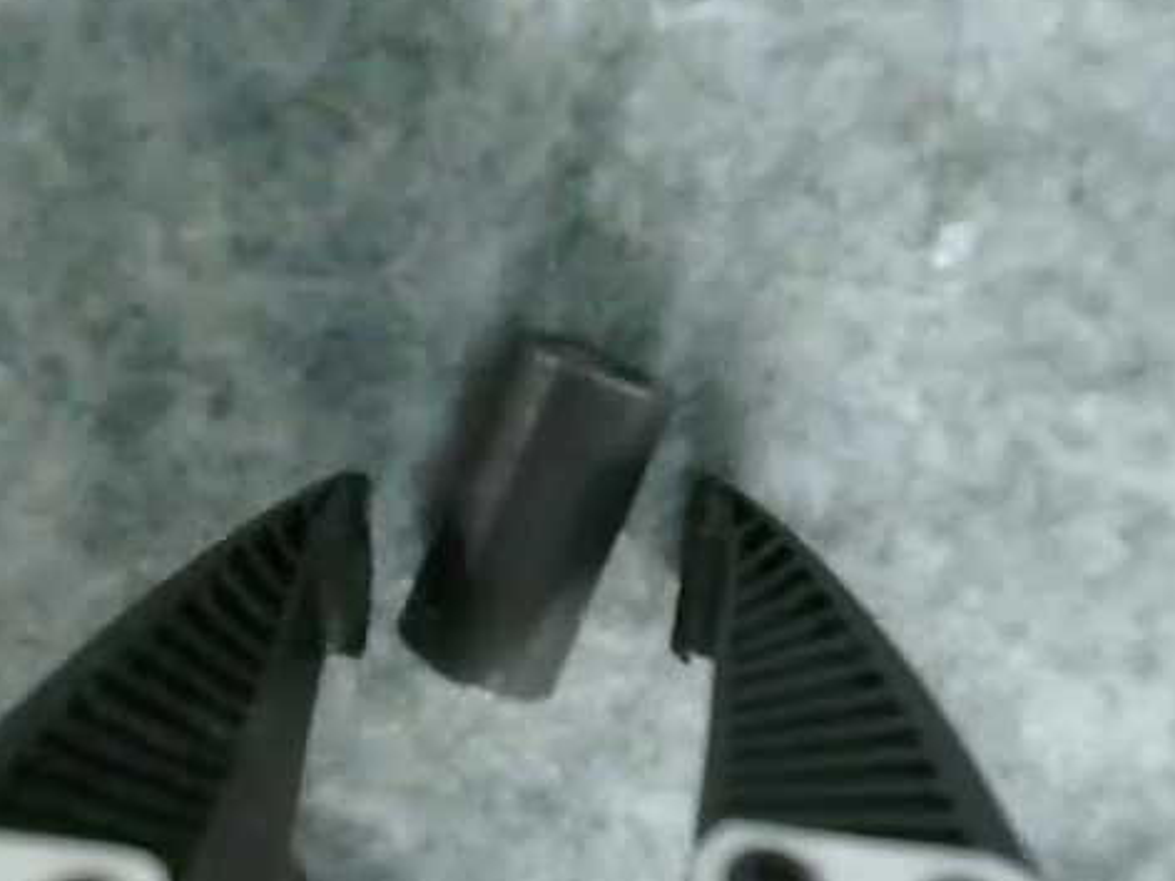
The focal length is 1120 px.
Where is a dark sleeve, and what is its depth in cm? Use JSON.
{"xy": [538, 464], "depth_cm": 11.5}
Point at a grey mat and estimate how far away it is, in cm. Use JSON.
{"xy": [6, 78], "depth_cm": 13.0}
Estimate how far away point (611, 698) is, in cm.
12.5
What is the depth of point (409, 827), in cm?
13.0
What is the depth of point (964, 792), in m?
0.082
